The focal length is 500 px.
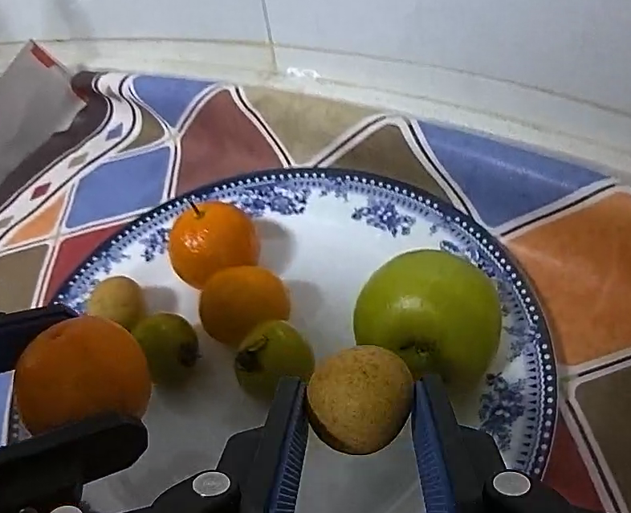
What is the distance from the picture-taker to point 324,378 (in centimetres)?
11.4

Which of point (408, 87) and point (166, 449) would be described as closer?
point (166, 449)

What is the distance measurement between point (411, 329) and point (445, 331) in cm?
1.1

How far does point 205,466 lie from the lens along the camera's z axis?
0.531 feet

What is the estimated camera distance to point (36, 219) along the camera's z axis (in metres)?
0.292

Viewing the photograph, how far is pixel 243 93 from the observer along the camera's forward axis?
0.880ft

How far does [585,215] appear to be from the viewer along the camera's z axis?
0.181 m

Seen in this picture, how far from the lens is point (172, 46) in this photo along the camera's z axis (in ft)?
1.039

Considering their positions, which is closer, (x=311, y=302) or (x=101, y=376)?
(x=101, y=376)

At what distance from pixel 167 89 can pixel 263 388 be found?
0.222 metres

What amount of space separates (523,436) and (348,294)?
0.093 m

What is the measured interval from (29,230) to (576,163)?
1.035 ft

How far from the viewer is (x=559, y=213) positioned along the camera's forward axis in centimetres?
18.8

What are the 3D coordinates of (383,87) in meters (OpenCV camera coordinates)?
(0.033, -0.086, 0.240)

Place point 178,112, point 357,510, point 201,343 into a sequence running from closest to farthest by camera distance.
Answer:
point 357,510
point 201,343
point 178,112

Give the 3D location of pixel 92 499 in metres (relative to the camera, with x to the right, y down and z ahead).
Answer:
(-0.083, 0.088, 0.152)

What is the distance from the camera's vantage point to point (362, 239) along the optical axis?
221mm

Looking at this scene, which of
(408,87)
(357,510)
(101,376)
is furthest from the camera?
(408,87)

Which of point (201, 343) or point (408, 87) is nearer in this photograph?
point (201, 343)

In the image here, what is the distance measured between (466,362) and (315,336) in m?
0.068

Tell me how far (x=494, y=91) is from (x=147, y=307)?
0.183 metres

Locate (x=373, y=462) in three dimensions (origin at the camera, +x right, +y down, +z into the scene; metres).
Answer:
(0.018, 0.068, 0.154)

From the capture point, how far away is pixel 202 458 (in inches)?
6.48
